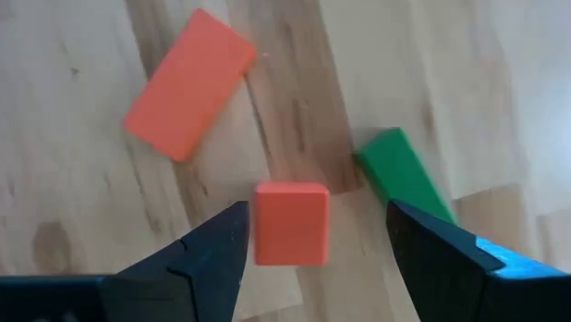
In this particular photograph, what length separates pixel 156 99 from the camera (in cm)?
13.1

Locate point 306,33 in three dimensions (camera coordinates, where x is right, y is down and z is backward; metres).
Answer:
(0.010, -0.062, -0.147)

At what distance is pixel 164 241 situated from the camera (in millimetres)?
151

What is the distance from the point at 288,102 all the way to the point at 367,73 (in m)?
0.042

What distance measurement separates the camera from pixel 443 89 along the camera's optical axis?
0.152 meters

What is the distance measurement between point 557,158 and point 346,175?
0.118 meters

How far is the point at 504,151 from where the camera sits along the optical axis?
15.7 cm

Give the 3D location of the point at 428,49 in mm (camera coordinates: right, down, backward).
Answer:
(73, -57, -150)

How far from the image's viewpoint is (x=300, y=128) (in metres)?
0.150

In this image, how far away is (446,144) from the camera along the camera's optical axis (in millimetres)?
155

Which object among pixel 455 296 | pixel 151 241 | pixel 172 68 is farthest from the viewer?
pixel 151 241

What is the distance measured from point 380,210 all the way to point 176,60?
0.121 metres

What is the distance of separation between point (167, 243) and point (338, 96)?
0.368 ft

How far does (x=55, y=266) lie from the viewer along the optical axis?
0.488 feet

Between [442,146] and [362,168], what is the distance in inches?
1.77

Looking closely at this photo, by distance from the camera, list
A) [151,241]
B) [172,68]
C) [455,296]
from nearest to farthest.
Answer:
[455,296] → [172,68] → [151,241]

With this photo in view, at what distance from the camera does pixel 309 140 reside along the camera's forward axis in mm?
151

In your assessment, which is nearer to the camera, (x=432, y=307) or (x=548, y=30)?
(x=432, y=307)

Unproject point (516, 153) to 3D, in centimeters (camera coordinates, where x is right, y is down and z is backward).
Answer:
(12.5, -0.4, -15.7)

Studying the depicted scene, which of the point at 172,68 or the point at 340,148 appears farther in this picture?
the point at 340,148

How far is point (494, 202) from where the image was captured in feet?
0.520

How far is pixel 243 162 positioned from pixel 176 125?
0.117 feet
